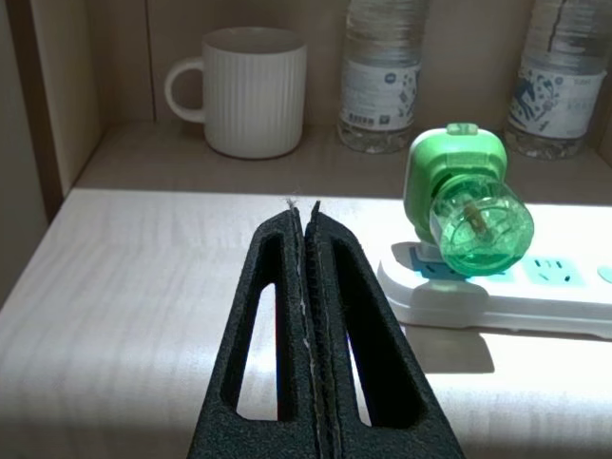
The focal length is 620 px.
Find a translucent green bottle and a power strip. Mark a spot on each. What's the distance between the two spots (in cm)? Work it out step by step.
Translucent green bottle: pixel (464, 209), depth ≈ 30.3 cm
Power strip: pixel (562, 295), depth ≈ 34.4 cm
Gap in the image plane ≈ 8.2 cm
Depth gap = 34.4 − 30.3 = 4.1 cm
Distance = √(gap in the image plane² + depth gap²) = √(8.2² + 4.1²) = 9.2 cm
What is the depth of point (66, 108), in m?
0.482
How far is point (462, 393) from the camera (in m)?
0.329
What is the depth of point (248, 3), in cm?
55.2
